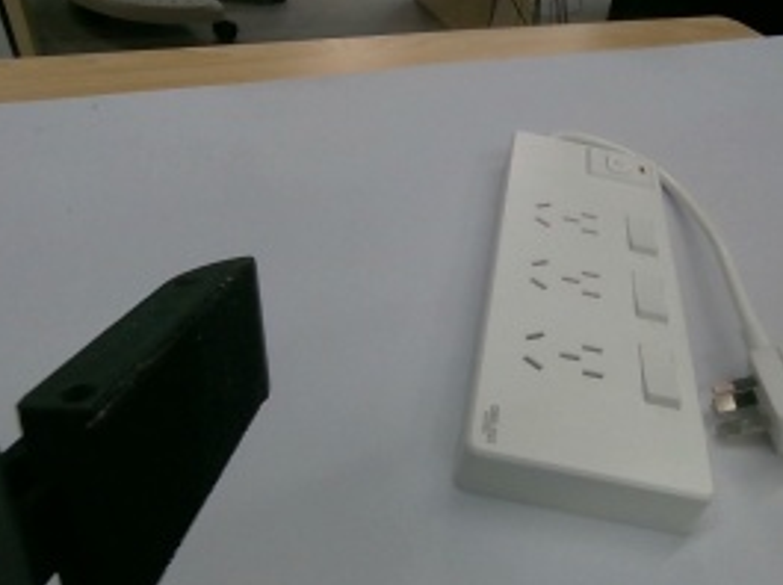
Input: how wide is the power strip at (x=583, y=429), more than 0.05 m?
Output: Yes
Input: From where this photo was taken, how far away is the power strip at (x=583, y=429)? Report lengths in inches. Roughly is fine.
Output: Approximately 9 in
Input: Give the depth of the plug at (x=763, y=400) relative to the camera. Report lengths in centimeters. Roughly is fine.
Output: Approximately 25 cm
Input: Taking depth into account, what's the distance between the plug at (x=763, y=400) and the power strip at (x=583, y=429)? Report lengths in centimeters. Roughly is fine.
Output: Approximately 8 cm
